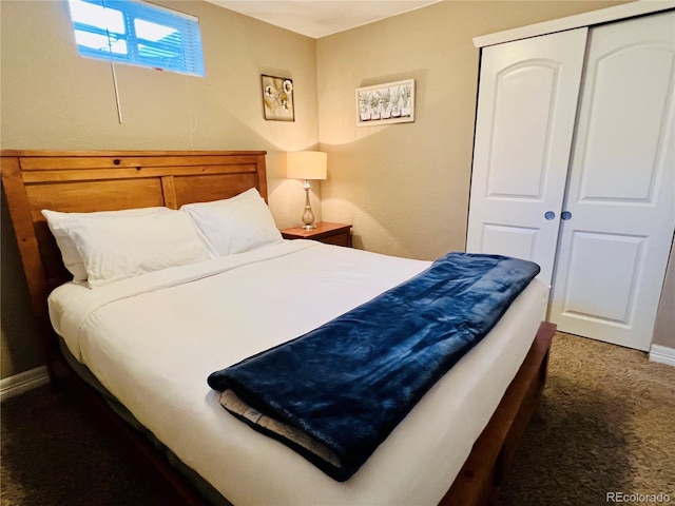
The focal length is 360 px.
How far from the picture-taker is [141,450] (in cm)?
132

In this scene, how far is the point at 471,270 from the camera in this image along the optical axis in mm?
1831

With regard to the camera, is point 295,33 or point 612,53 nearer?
point 612,53

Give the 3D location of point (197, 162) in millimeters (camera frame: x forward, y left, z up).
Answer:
(2619, 1025, 661)

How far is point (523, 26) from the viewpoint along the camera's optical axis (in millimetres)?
2418

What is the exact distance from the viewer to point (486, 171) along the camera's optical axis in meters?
2.75

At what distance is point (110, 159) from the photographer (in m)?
2.18

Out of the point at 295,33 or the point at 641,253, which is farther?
the point at 295,33

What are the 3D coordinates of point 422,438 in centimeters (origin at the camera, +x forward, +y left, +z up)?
(87, -21, -45)

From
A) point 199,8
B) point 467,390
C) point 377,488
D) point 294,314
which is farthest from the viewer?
point 199,8

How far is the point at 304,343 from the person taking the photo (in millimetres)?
1157

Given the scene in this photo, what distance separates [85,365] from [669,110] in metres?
3.38

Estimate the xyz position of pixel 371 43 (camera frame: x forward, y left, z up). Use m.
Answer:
(3.15, -0.30, 1.85)

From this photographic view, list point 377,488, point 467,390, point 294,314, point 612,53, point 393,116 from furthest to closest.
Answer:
point 393,116
point 612,53
point 294,314
point 467,390
point 377,488

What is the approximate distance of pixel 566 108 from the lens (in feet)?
7.72

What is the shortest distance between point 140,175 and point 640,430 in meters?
3.10

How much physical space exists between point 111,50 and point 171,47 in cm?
42

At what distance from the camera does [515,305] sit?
1605 millimetres

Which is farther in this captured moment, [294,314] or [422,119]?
[422,119]

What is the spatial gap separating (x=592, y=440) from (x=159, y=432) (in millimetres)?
1826

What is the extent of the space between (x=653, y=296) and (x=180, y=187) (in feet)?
10.6

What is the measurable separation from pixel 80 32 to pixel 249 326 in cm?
206

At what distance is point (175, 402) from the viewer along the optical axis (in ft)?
3.40
